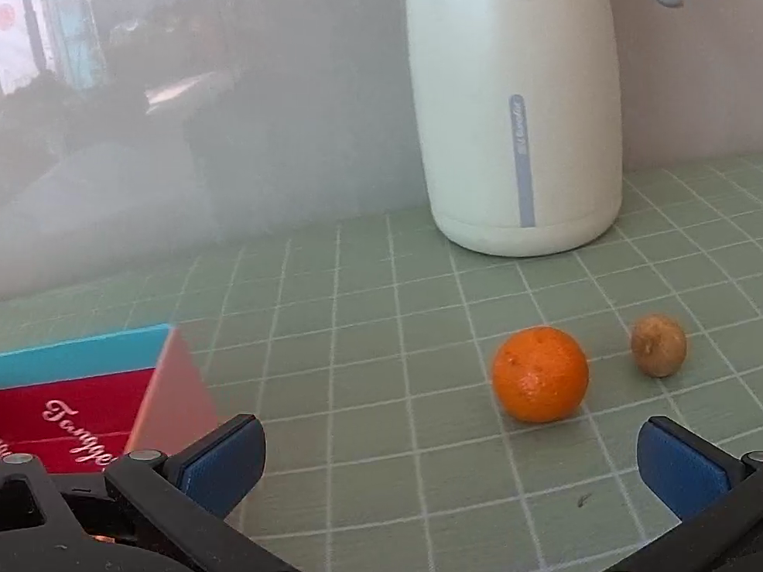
(1) the orange at (540,374), width
In inches, please.
Solution: 1.5
(2) Looking at this photo, what's the depth of the box in inches?
Solution: 9.3
